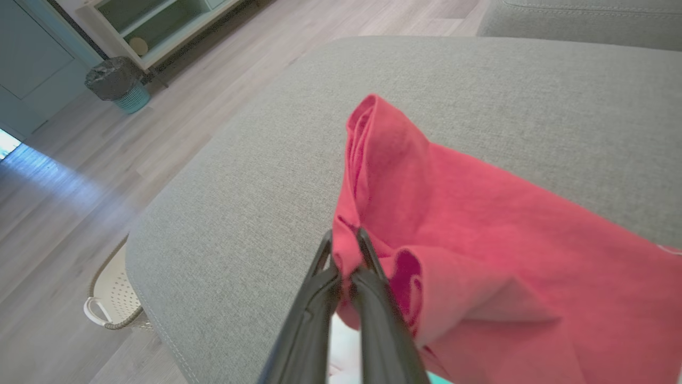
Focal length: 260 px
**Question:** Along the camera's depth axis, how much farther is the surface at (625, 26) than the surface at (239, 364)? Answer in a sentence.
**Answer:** The surface at (625, 26) sits 13.2 centimetres further back.

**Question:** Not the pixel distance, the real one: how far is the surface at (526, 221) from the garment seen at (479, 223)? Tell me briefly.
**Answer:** About 2.5 centimetres apart.

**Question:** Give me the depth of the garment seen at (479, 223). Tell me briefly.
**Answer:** Estimated at 15.5 centimetres.

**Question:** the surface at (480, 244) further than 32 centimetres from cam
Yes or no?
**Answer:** No

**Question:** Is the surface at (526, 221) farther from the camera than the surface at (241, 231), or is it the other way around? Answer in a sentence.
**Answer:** The farther one is the surface at (241, 231).

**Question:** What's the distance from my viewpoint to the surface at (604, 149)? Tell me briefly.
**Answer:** Estimated at 18.4 centimetres.

